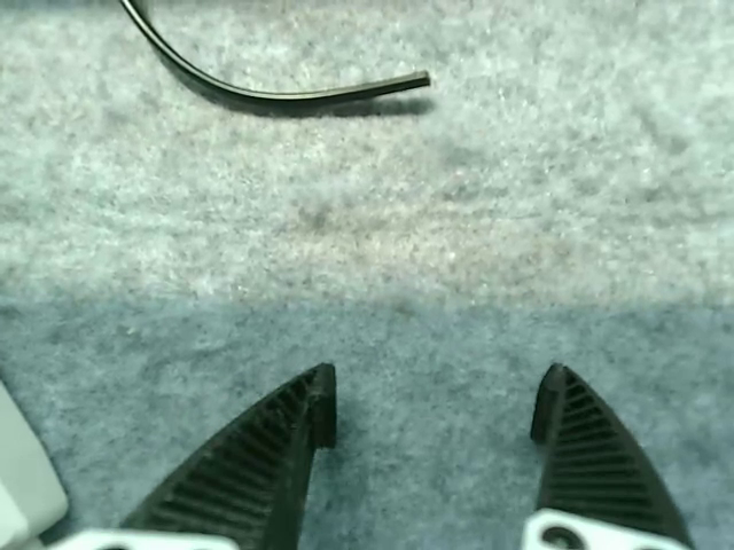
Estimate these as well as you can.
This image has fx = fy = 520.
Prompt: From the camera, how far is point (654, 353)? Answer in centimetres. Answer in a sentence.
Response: The z-distance from the camera to point (654, 353) is 13 cm.

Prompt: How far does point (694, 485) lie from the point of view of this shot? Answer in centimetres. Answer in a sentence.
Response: Point (694, 485) sits 12 cm from the camera.

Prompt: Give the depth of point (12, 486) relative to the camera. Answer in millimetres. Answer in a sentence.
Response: Point (12, 486) sits 113 mm from the camera.

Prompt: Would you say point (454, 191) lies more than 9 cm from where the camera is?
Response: yes

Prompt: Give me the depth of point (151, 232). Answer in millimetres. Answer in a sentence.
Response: The distance from the camera to point (151, 232) is 143 mm.

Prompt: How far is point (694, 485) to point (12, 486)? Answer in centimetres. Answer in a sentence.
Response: As the crow flies, point (694, 485) to point (12, 486) is 15 cm.

